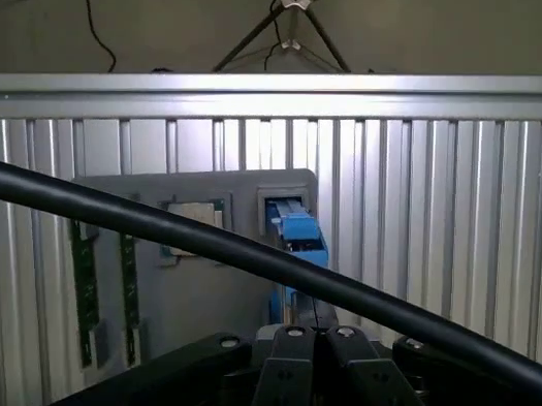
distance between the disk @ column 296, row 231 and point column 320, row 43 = 40.3 inches.
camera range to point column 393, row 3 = 46.1 inches.
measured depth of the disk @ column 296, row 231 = 7.2 inches.
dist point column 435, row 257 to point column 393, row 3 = 41.7 inches.
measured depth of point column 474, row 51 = 46.2 inches.
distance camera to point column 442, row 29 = 46.2 inches.
